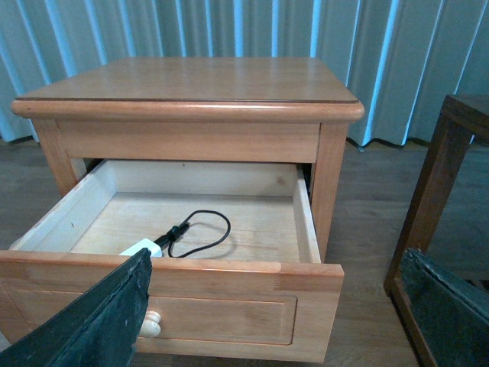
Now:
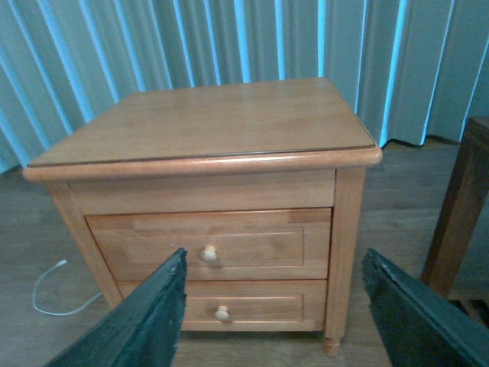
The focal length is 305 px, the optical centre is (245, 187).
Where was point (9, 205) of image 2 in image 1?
out of view
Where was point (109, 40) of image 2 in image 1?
[105, 12]
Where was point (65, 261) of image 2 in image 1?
hidden
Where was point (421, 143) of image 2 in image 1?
[402, 143]
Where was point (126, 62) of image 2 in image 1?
[120, 37]
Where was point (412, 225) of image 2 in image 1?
[389, 215]
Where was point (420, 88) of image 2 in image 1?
[405, 89]
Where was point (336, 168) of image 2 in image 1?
[321, 122]
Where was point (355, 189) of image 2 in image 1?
[337, 146]
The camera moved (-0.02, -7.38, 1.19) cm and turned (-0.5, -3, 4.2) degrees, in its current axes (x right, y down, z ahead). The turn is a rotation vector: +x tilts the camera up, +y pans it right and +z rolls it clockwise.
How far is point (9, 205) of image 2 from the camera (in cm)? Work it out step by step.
Same point in image 1: out of view, so can't triangulate
Depth ≈ 135.0 cm
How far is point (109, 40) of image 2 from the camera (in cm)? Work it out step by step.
Same point in image 1: (105, 12)
Lens distortion: small
With the camera's turn undone = (105, 12) rotated by (0.5, 3, -4.2) degrees = (111, 23)
Disparity in y = 23 - 40 = -17 px
Pixels from centre = 23 - 187 = -164 px
Depth = (focal length × move down - pixels from centre × move ahead) / disparity = (305 × (-7.38) - (-164) × 1.19) / (-17) = (-2250.9 - (-195.16)) / (-17) = -2055.74 / (-17) = 120.9 cm
